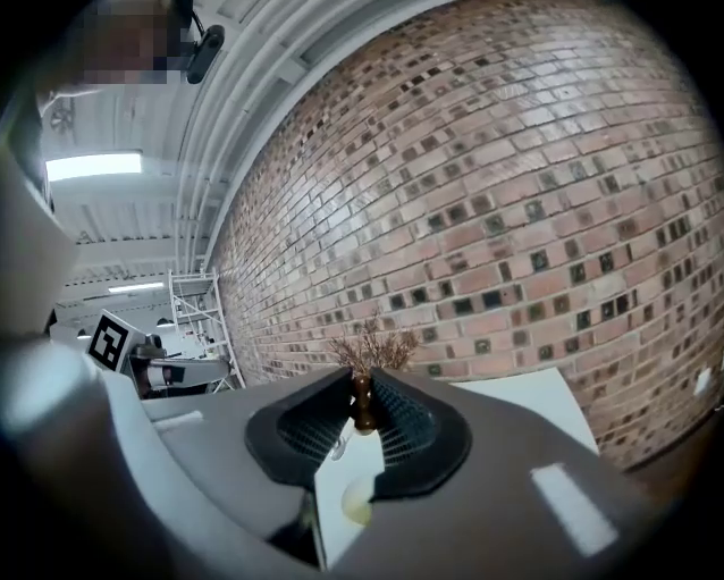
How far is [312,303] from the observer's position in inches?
30.36

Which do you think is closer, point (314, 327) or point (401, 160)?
point (401, 160)

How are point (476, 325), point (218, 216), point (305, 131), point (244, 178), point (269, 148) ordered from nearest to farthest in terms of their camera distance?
point (476, 325)
point (305, 131)
point (269, 148)
point (244, 178)
point (218, 216)

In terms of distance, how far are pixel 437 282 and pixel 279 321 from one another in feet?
2.966

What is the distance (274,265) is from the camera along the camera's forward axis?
937 mm

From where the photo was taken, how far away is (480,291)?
395 millimetres

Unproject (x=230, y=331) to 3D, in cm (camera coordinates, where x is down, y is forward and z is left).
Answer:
(52.3, 178.9, 159.6)

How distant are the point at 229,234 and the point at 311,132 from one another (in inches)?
53.05

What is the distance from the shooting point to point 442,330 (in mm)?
465

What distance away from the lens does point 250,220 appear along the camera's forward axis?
1.099m

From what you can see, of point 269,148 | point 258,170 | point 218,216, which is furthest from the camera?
point 218,216

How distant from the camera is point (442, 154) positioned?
38.8cm

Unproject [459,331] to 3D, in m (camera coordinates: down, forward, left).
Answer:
(0.118, 0.437, -0.269)

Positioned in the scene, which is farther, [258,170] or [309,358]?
[258,170]

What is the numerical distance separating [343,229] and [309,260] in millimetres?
231

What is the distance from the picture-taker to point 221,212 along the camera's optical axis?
1.605m

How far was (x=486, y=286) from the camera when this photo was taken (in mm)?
385

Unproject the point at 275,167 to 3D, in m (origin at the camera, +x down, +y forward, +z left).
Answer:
(-0.755, 0.862, 0.539)

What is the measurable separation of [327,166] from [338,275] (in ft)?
1.539

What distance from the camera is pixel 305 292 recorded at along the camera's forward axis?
2.586 feet

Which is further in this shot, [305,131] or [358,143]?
[305,131]

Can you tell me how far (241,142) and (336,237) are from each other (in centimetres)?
173.9

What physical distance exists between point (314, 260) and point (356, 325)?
32.9 centimetres
